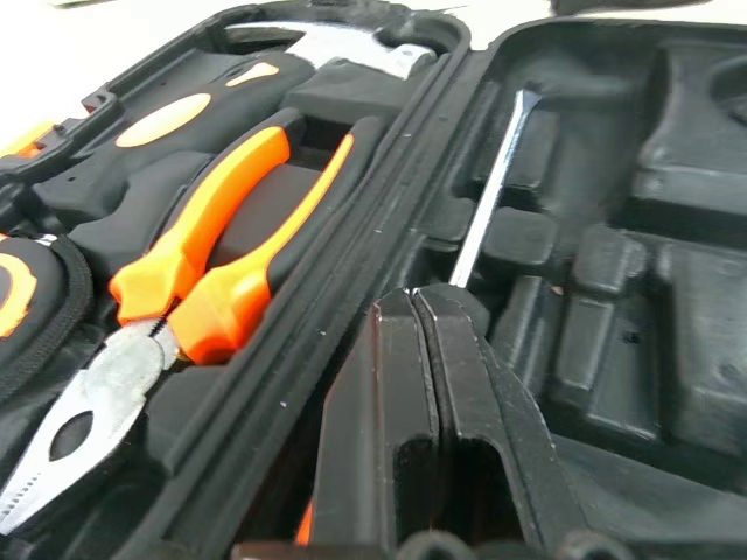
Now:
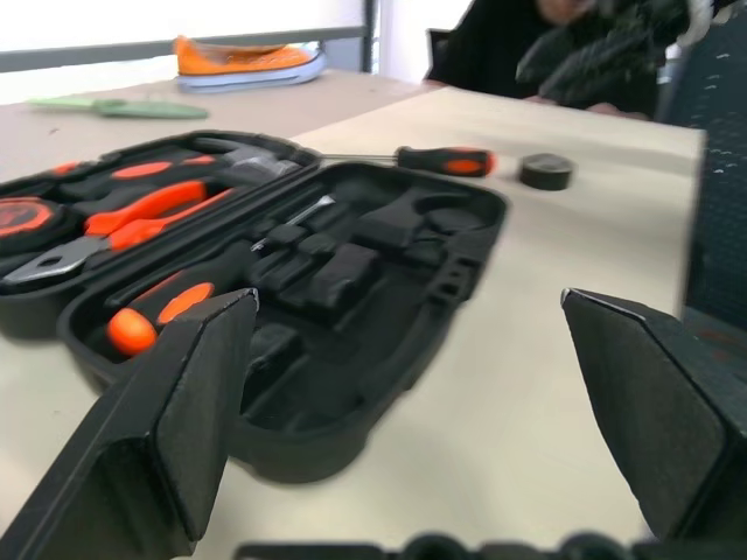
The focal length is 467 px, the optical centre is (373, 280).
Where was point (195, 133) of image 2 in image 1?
[219, 19]
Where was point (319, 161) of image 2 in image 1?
[468, 35]
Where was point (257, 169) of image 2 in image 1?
[362, 74]
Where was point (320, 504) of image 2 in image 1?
out of view
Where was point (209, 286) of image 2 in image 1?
hidden
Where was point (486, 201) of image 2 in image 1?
out of view
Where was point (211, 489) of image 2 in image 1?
on the gripper
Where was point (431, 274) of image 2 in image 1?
out of view
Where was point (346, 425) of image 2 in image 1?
out of view
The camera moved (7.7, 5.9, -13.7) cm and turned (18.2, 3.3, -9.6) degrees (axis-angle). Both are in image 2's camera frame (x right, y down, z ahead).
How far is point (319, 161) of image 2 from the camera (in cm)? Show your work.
Same point in image 1: (468, 35)
Lens distortion: small
Without the rotation = (468, 35) rotated by (-18.2, -3.3, 9.6) degrees = (456, 217)
Disparity in x = 456 - 319 = 137 px
Pixels from centre = 456 - 373 = 83 px
Depth = (focal length × move right - pixels from centre × move ahead) / disparity = (467 × 7.7 - 83 × (-13.7)) / 137 = (3595.9 - (-1137.1)) / 137 = 4733 / 137 = 34.5 cm
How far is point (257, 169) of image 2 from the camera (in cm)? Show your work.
Same point in image 1: (362, 74)
Lens distortion: small
Without the rotation = (362, 74) rotated by (-18.2, -3.3, 9.6) degrees = (357, 232)
Disparity in x = 357 - 257 = 100 px
Pixels from centre = 357 - 373 = -16 px
Depth = (focal length × move right - pixels from centre × move ahead) / disparity = (467 × 7.7 - (-16) × (-13.7)) / 100 = (3595.9 - 219.2) / 100 = 3376.7 / 100 = 33.8 cm
